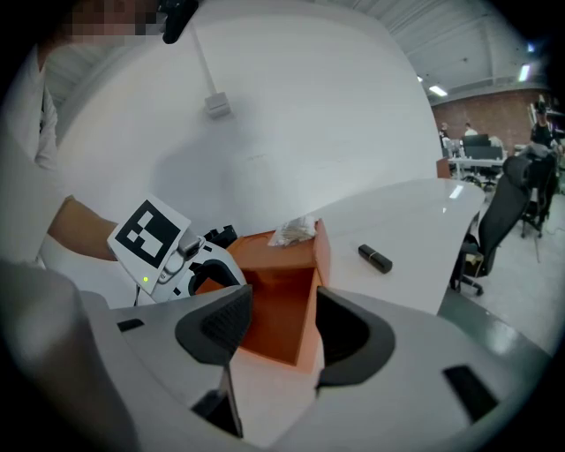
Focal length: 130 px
1. Depth reading at point [252, 246]?
[A] 318 millimetres
[B] 466 millimetres
A
2. What's the camera-distance offset of point [298, 308] beyond point [306, 321]?
[A] 98 millimetres
[B] 68 millimetres
B
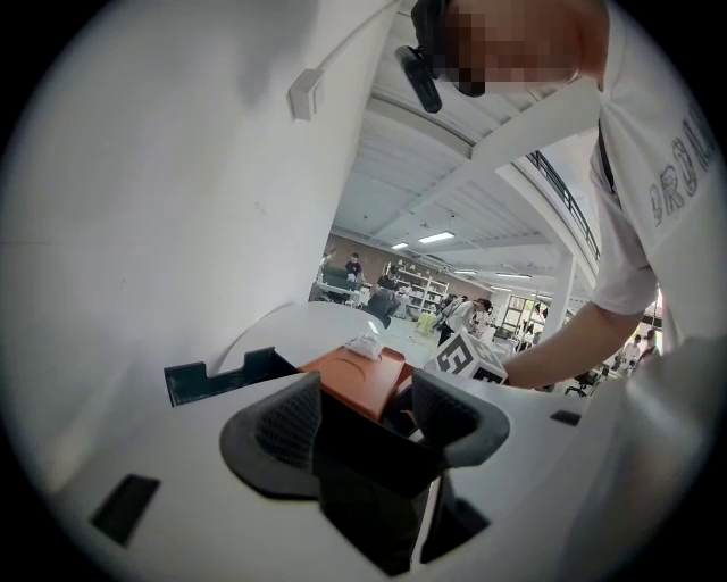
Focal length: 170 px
3. Depth reading at point [393, 194]?
[A] 2819 millimetres
[B] 8623 millimetres
[C] 4930 millimetres
A
4. What's the camera-distance offset of point [434, 175] beyond point [270, 193]?
[A] 3557 millimetres
[B] 1651 millimetres
[C] 2423 millimetres
[D] 1124 millimetres
B
